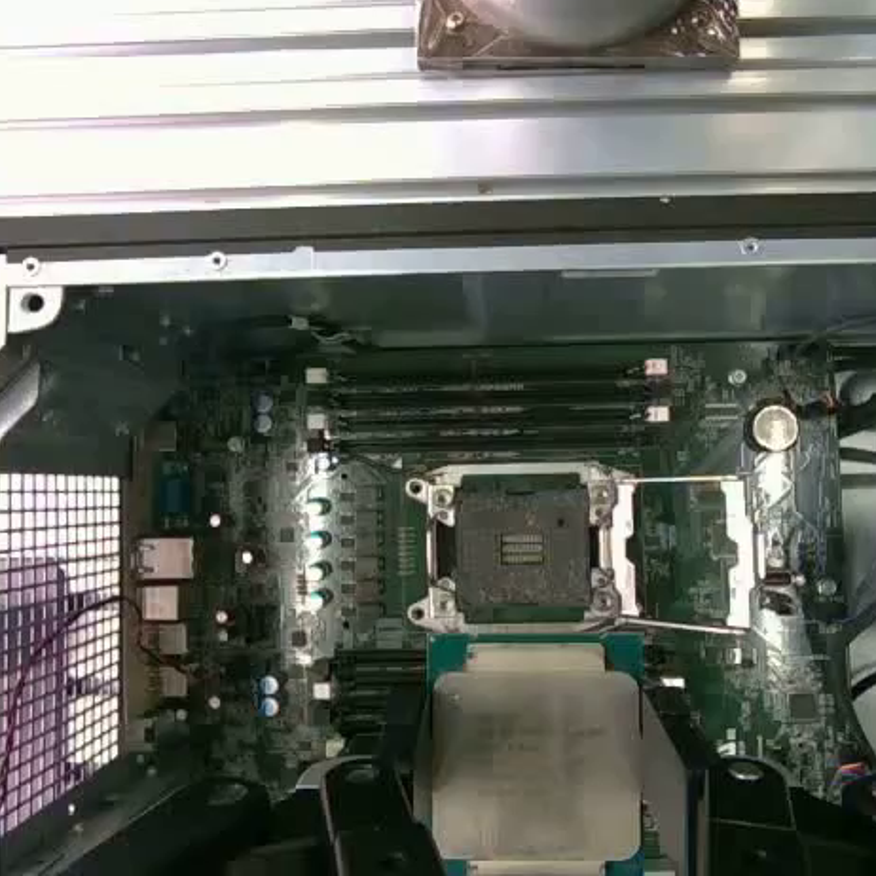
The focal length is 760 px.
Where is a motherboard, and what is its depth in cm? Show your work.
Position in the image: (372, 501)
Edges: (141, 568), (840, 568)
Size in the image = 840 − 141 = 699 px
Real size ≈ 30.1 cm
Distance = focal length × real size / size in the image = 760 × 30.1 / 699 = 32.7 cm
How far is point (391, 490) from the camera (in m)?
0.340
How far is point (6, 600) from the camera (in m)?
0.235
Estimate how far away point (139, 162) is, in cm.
37.9
